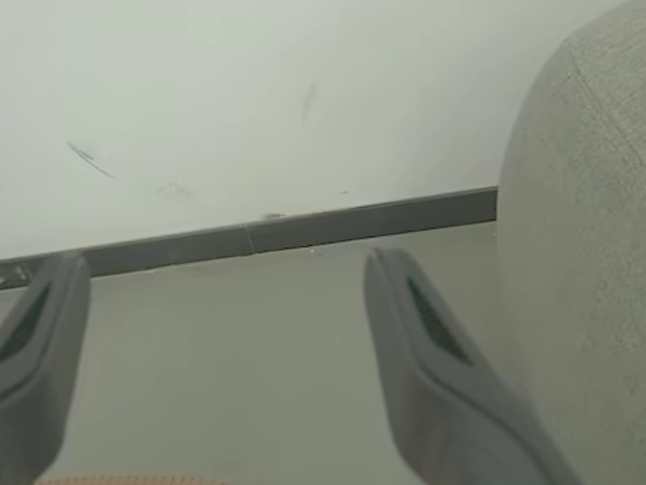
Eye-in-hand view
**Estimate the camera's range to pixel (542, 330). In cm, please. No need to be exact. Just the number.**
42

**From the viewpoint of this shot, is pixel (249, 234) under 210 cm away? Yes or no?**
yes

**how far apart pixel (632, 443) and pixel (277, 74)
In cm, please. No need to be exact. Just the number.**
54

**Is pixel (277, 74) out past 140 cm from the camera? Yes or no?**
no

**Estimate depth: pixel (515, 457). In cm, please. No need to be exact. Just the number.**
8

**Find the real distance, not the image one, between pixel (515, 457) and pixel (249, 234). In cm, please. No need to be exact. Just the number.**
80

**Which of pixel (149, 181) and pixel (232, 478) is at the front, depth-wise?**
pixel (232, 478)

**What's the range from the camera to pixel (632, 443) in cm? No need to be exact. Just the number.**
30

